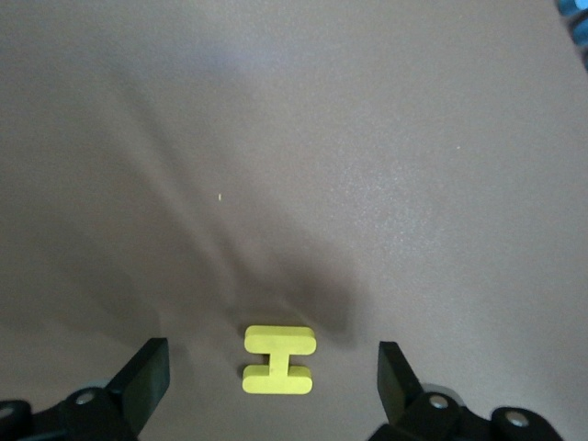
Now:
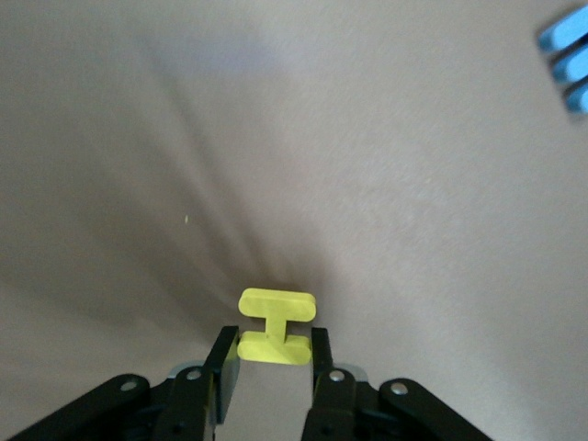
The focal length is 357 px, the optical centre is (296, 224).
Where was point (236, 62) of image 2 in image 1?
[268, 34]
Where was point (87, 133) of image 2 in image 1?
[116, 111]
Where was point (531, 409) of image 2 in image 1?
[566, 374]
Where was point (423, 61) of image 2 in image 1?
[450, 28]
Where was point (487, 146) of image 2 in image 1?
[514, 111]
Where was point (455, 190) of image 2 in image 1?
[485, 156]
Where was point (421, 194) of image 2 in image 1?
[452, 161]
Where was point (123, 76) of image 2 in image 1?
[153, 51]
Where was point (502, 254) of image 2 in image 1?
[532, 219]
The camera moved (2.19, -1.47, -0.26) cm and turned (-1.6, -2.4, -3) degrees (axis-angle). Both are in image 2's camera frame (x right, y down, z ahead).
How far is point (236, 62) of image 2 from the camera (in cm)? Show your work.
Match in image 1: (268, 34)
Lens distortion: small
Without the rotation = (268, 34) rotated by (1.6, 2.4, 3) degrees = (293, 21)
Shift in x = 293 - 236 = 57 px
Pixels from centre = 293 - 296 = -3 px
Depth = (focal length · move right - pixels from centre · move ahead) / shift = (357 · 2.19 - (-3) · (-0.26)) / 57 = (781.83 - 0.78) / 57 = 781.05 / 57 = 13.7 cm
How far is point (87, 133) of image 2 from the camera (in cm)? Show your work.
Match in image 1: (116, 111)
Lens distortion: small
Without the rotation = (116, 111) rotated by (1.6, 2.4, 3) degrees = (139, 93)
Shift in x = 139 - 87 = 52 px
Pixels from centre = 139 - 296 = -157 px
Depth = (focal length · move right - pixels from centre · move ahead) / shift = (357 · 2.19 - (-157) · (-0.26)) / 52 = (781.83 - 40.82) / 52 = 741.01 / 52 = 14.3 cm
